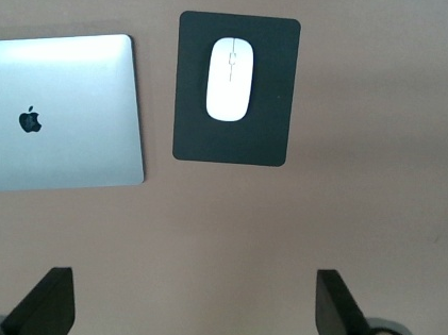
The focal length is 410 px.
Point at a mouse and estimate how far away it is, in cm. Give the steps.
Location: (230, 80)
Edges: (225, 121), (234, 38)
Size in the image = √((234 − 225)² + (121 − 38)²) = 83 px
Physical size ≈ 11.2 cm
Depth = focal length × physical size ÷ size in the image = 410 × 11.2 ÷ 83 = 55.3 cm
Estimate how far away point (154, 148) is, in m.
0.597
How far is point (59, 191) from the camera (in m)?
0.608
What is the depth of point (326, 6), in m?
0.557
